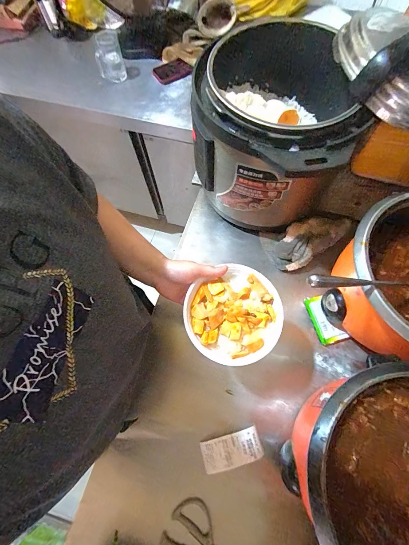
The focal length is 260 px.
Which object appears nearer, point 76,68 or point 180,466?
point 180,466

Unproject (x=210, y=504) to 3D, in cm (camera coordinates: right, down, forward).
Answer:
(1.3, 47.5, 52.8)

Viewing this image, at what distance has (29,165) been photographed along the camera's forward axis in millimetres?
258

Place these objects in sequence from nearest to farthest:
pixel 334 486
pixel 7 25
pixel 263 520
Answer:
pixel 334 486 → pixel 263 520 → pixel 7 25

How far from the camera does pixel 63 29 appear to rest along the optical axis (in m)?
1.011

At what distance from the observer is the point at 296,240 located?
63.8 centimetres

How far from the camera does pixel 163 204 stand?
1.365 m

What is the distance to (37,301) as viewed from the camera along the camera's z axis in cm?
23.5

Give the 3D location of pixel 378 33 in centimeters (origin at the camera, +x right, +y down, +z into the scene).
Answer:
(29.6, -40.7, 44.2)

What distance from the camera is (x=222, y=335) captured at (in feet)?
1.465

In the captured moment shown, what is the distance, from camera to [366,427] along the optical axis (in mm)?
365

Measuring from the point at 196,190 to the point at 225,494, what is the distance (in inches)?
40.88

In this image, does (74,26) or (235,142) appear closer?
(235,142)

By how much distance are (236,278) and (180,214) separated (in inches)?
38.71

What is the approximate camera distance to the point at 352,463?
34.9 cm

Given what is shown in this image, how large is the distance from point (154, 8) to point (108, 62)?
1.171 ft

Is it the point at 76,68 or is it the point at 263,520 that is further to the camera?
the point at 76,68

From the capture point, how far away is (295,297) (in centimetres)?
63.7

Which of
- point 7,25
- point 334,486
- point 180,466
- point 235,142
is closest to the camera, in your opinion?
point 334,486

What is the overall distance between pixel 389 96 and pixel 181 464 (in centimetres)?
81.1

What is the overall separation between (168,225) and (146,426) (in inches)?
42.58

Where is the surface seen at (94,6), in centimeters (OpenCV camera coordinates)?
(-39.4, -95.4, 93.7)

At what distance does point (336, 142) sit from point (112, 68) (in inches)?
33.54
